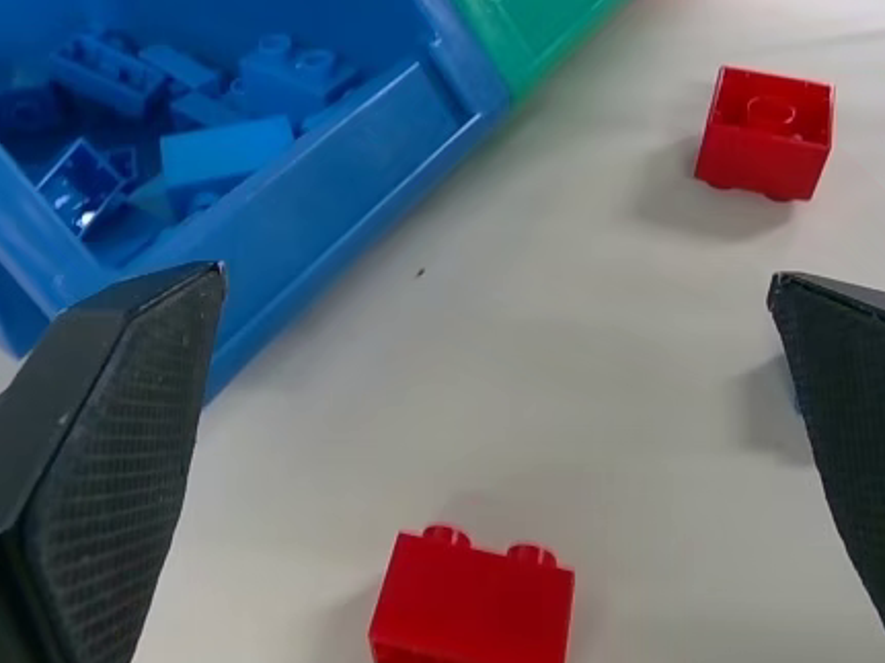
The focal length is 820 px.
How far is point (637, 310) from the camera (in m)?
0.202
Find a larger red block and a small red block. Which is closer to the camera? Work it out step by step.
Larger red block: at (766, 130), depth ≈ 22.6 cm
Small red block: at (471, 614), depth ≈ 13.4 cm
Compare the depths: 13.4 < 22.6
Answer: small red block
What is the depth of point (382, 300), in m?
0.208
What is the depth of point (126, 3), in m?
0.268
